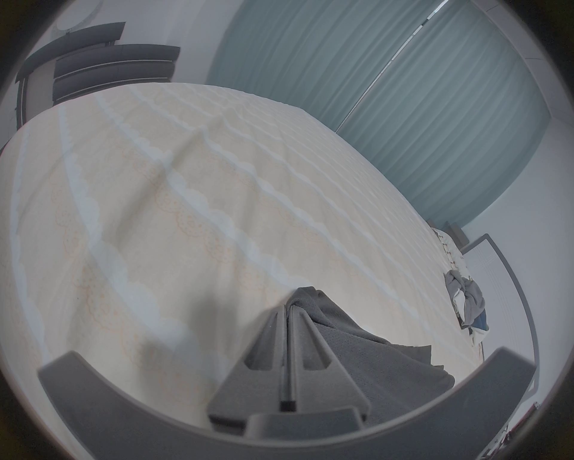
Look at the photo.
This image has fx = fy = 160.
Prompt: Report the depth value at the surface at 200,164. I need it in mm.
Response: About 138 millimetres.

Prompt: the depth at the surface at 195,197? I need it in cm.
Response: About 11.5 centimetres.

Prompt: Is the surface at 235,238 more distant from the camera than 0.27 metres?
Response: No.

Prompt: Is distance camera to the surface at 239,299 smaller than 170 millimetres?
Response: Yes.

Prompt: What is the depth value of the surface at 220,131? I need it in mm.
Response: About 195 millimetres.

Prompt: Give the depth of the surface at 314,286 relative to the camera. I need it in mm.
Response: About 126 millimetres.

